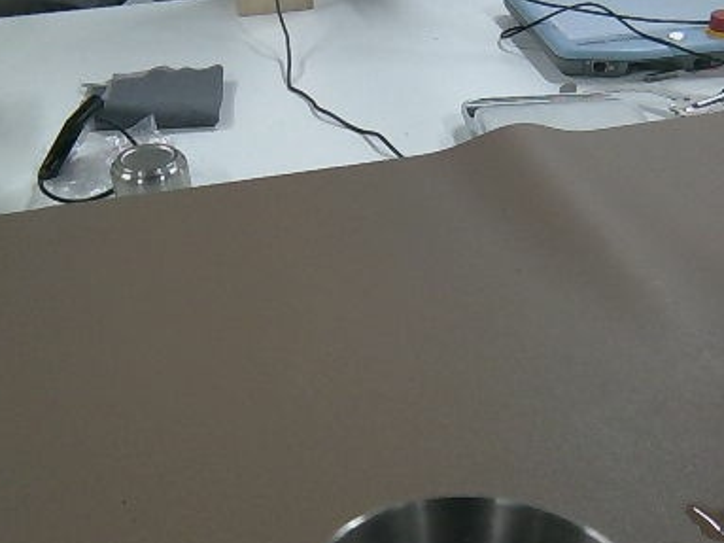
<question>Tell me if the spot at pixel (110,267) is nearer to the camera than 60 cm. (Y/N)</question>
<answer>Y</answer>
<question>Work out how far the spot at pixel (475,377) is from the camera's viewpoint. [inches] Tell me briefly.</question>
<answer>In camera coordinates, the spot at pixel (475,377) has a depth of 14.8 in.</answer>
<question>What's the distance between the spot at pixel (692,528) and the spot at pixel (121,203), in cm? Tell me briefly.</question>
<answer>The distance from the spot at pixel (692,528) to the spot at pixel (121,203) is 34.6 cm.</answer>
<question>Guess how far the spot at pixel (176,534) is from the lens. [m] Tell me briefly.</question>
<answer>The spot at pixel (176,534) appears at a camera distance of 0.313 m.</answer>
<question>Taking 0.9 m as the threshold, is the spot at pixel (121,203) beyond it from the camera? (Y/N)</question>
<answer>N</answer>
